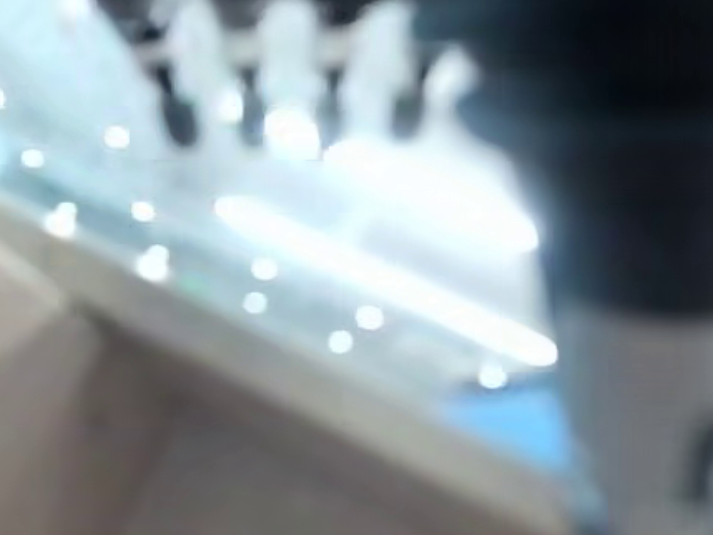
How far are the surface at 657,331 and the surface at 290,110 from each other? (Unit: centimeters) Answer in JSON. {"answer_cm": 17.9}
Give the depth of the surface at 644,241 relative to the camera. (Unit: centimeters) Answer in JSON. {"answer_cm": 7.5}
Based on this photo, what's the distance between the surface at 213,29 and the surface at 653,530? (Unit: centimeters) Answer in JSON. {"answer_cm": 16.2}
